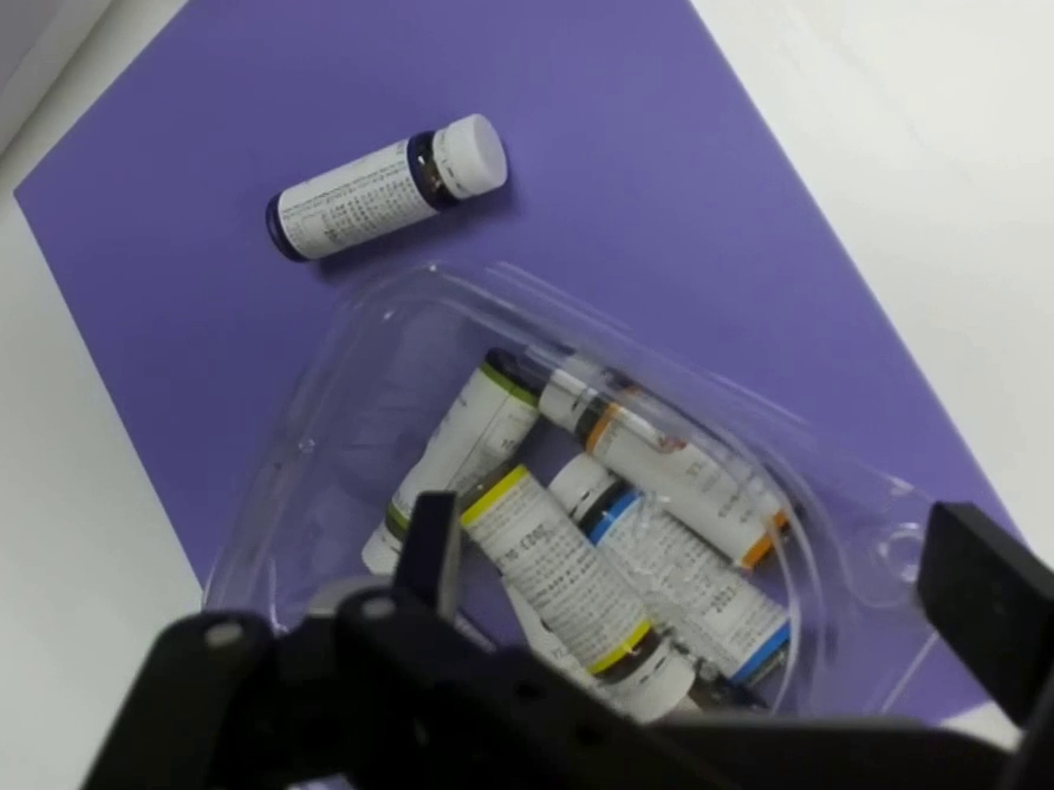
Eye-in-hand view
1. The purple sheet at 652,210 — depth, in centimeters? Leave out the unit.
25.8
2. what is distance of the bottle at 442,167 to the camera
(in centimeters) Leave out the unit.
26.2
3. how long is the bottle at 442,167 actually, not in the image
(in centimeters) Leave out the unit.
8.3
